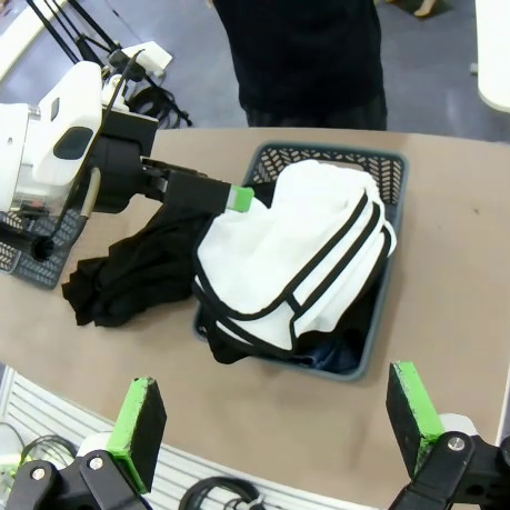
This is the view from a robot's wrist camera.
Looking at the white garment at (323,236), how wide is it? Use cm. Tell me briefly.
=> Around 15.0 centimetres across.
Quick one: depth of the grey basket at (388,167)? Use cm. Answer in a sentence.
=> The grey basket at (388,167) sits about 53.6 centimetres away.
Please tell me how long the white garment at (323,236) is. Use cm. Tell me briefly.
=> 22.1 centimetres.
